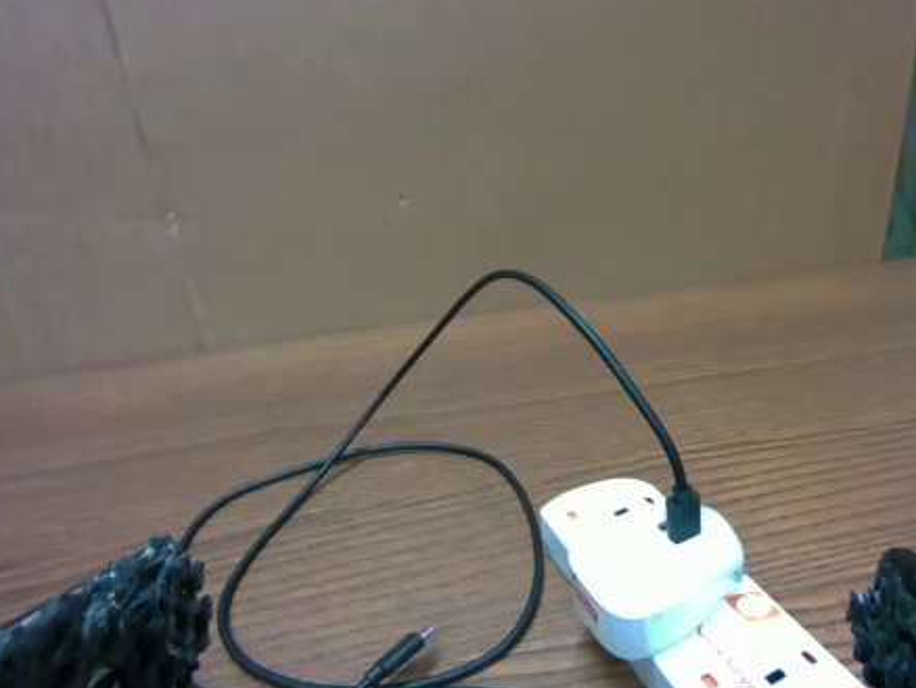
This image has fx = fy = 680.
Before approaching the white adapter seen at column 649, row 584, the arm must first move 39 millimetres to the right and 123 millimetres down.
